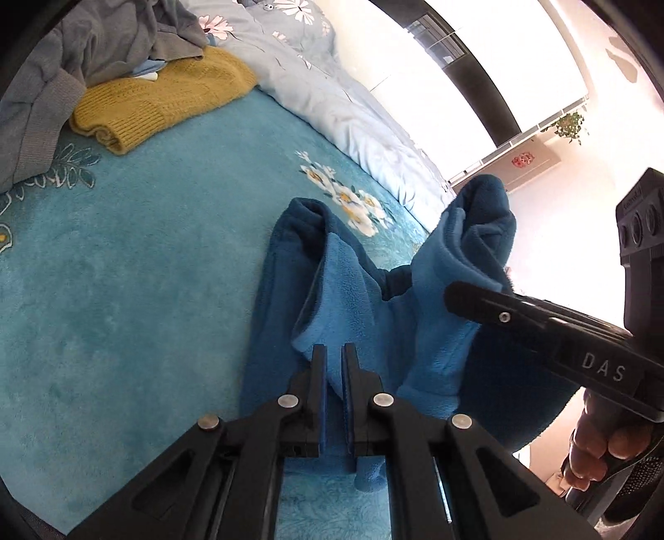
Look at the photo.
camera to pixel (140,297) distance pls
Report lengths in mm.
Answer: roughly 138 mm
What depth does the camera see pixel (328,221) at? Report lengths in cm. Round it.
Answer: roughly 23 cm
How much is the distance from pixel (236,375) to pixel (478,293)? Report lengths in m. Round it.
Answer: roughly 0.16 m
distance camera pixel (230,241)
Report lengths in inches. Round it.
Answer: roughly 9 in
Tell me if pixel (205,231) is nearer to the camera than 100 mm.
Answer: no
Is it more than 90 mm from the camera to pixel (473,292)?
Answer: yes
